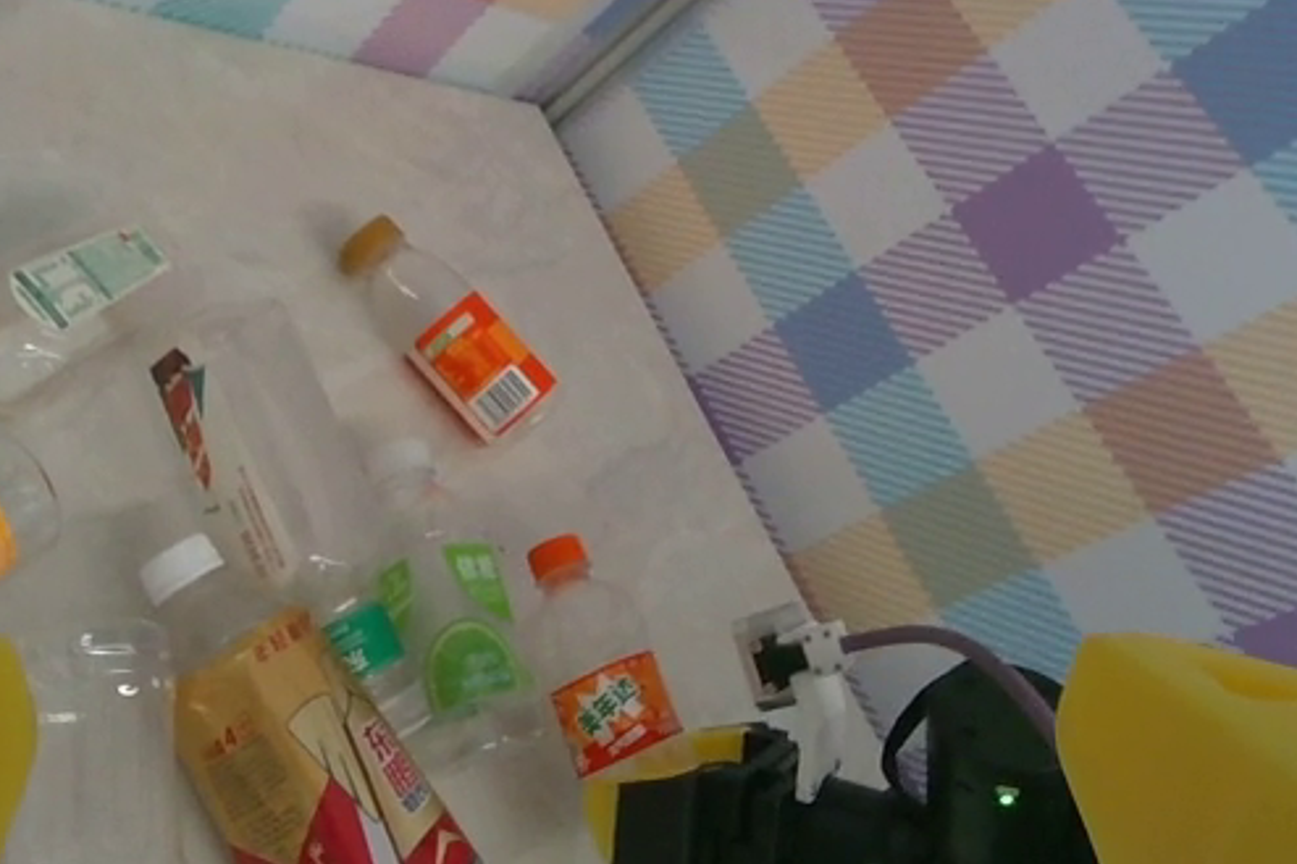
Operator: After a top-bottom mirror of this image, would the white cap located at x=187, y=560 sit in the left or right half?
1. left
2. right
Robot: 1.
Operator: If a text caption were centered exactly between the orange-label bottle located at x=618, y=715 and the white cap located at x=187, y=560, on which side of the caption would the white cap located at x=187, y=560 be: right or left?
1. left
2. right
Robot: 1.
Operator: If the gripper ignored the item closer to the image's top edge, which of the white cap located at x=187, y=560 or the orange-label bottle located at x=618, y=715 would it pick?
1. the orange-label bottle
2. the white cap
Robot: 1.
